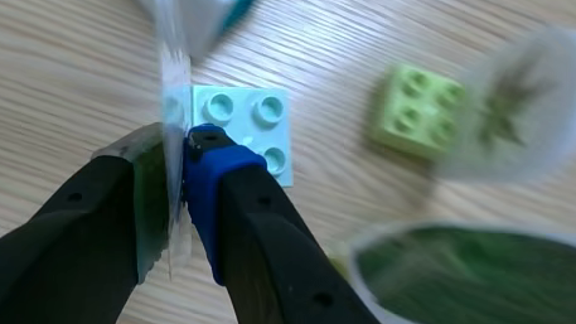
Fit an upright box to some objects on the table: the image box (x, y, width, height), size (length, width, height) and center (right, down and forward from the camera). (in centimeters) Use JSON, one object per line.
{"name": "mint green toy block", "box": [371, 64, 94, 96], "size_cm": [3.3, 3.3, 2.4], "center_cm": [5.4, -2.1, 22.6]}

